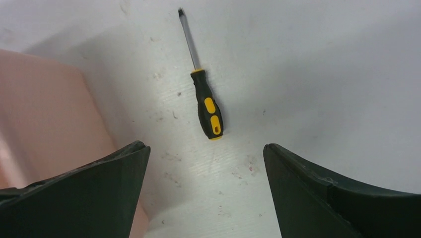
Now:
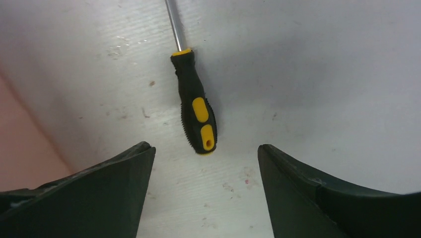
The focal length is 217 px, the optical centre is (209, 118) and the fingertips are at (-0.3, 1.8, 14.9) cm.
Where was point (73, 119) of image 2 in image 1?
[128, 122]
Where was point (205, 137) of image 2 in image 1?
[214, 124]
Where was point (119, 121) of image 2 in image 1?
[157, 122]
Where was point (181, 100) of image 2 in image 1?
[197, 102]
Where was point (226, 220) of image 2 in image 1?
[238, 208]
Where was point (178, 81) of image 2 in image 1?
[195, 89]
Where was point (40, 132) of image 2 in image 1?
[107, 132]
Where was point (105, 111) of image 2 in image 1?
[148, 115]
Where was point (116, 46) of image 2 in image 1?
[158, 72]
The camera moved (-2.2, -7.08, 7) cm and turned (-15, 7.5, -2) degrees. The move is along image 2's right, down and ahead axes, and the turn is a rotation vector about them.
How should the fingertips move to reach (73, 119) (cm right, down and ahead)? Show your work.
Same point in image 1: (128, 122)
Lens distortion: small
Without the rotation = (128, 122) rotated by (15, -7.5, 2) degrees = (91, 59)
Parallax in y = 59 - 119 = -60 px
Pixels from centre = 59 - 118 = -59 px
Depth = (focal length * move down - pixels from centre * move ahead) / parallax = (217 * (-7.08) - (-59) * 7) / (-60) = (-1536.36 - (-413)) / (-60) = -1123.36 / (-60) = 18.7 cm
Right of the camera = (x - centre x) * depth / focal length = (73 - 209) * 18.7 / 217 = -11.7 cm
Down from the camera = (y - centre y) * depth / focal length = (119 - 118) * 18.7 / 217 = 0.1 cm
From the fingertips = (right, down, depth) - fingertips = (-11.7, 0.1, 18.7) - (-0.3, 1.8, 14.9) = (-11.4, -1.7, 3.8) cm
Is that point where the fingertips would close? no
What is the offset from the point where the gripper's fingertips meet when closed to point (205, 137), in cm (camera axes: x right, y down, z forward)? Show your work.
Same point in image 1: (214, 124)
Lens distortion: small
Without the rotation = (214, 124) rotated by (15, -7.5, 2) degrees = (186, 66)
Parallax in y = 66 - 137 = -71 px
Pixels from centre = 66 - 118 = -52 px
Depth = (focal length * move down - pixels from centre * move ahead) / parallax = (217 * (-7.08) - (-52) * 7) / (-71) = (-1536.36 - (-364)) / (-71) = -1172.36 / (-71) = 16.5 cm
Right of the camera = (x - centre x) * depth / focal length = (205 - 209) * 16.5 / 217 = -0.3 cm
Down from the camera = (y - centre y) * depth / focal length = (137 - 118) * 16.5 / 217 = 1.4 cm
From the fingertips = (right, down, depth) - fingertips = (-0.3, 1.4, 16.5) - (-0.3, 1.8, 14.9) = (0.0, -0.4, 1.6) cm
Is that point where the fingertips would close? maybe
